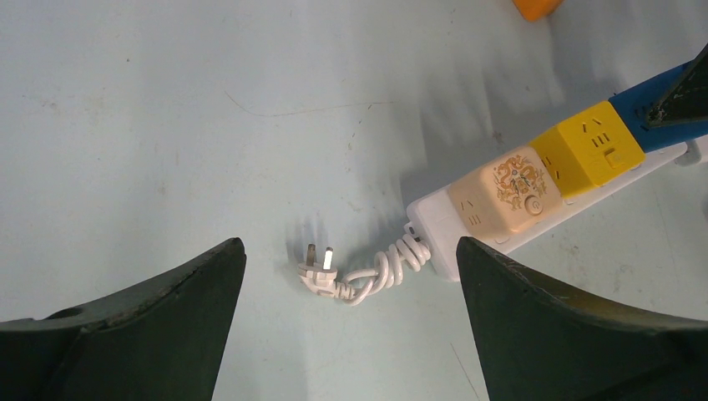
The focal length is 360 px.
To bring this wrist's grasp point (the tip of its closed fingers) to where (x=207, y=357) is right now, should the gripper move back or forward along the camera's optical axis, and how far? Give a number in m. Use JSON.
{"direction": "back", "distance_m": 0.040}

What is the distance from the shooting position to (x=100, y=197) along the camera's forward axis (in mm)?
308

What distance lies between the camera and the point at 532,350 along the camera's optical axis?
0.286ft

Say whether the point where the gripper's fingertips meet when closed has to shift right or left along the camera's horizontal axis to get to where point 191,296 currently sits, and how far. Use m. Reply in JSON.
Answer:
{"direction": "left", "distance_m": 0.043}

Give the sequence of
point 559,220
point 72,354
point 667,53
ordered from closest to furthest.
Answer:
point 72,354
point 559,220
point 667,53

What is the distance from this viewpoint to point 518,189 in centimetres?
27.0

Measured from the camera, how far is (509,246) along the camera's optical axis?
327 millimetres

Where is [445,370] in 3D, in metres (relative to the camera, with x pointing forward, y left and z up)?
(0.324, -0.080, -0.153)

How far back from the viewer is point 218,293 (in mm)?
118

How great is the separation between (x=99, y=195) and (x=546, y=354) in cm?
35.2

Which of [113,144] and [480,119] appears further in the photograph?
[480,119]

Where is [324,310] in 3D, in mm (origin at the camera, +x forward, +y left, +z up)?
(318, 29, -97)

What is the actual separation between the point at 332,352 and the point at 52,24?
395mm

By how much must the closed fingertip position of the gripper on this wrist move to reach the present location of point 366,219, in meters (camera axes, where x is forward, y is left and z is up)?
(0.190, -0.011, 0.001)

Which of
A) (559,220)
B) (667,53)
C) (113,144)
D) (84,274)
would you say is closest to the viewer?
(84,274)

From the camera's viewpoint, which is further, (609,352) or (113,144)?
(113,144)

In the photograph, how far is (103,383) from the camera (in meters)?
0.065

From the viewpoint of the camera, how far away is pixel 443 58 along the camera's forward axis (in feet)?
1.266

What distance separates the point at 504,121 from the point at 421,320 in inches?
8.83

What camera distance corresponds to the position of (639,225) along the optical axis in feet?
1.258

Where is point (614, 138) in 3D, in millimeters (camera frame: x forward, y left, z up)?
(291, -211, 52)

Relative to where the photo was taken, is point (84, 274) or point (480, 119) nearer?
point (84, 274)

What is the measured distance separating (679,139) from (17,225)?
55.6 cm

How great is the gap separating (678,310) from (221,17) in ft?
1.830

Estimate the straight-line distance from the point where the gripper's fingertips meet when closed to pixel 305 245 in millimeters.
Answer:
184

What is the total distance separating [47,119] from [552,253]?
0.490 meters

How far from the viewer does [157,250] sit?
1.005 ft
